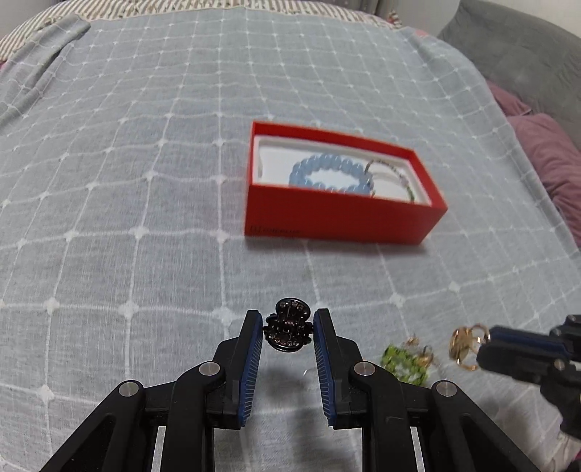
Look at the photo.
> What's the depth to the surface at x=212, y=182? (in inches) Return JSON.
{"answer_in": 9.3}
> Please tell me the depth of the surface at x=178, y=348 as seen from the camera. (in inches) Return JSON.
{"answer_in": 5.7}
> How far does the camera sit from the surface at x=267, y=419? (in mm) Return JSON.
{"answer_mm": 129}
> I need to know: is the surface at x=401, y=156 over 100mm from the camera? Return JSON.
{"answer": true}
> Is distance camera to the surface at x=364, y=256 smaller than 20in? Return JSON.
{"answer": true}
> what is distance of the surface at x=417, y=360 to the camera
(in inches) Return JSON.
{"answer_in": 6.5}
